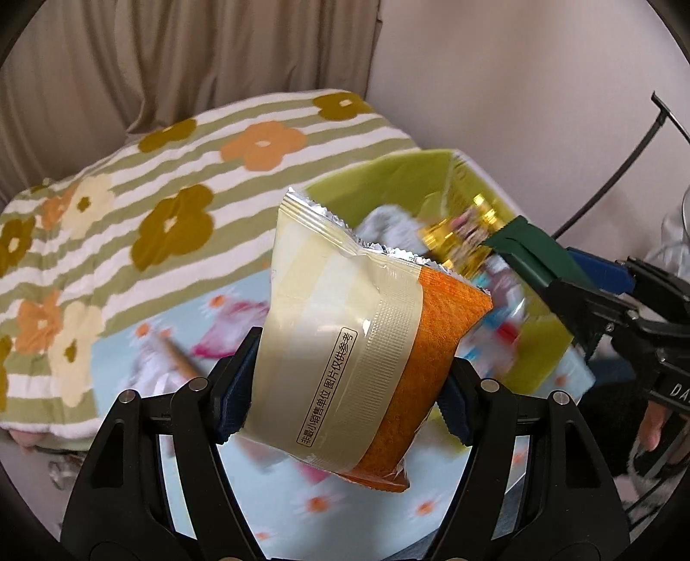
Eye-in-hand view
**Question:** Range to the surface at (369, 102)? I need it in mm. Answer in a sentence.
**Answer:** The range from the camera to the surface at (369, 102) is 1235 mm.

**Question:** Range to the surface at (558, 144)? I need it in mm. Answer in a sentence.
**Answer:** The range from the camera to the surface at (558, 144) is 530 mm.

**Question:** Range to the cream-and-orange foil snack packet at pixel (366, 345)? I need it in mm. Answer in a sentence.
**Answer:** The range from the camera to the cream-and-orange foil snack packet at pixel (366, 345) is 78 mm.

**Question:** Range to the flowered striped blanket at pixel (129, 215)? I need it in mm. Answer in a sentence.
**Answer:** The range from the camera to the flowered striped blanket at pixel (129, 215) is 602 mm.

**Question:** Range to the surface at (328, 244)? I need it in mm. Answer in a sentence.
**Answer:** The range from the camera to the surface at (328, 244) is 93 mm.

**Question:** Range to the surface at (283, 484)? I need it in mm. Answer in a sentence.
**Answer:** The range from the camera to the surface at (283, 484) is 220 mm.

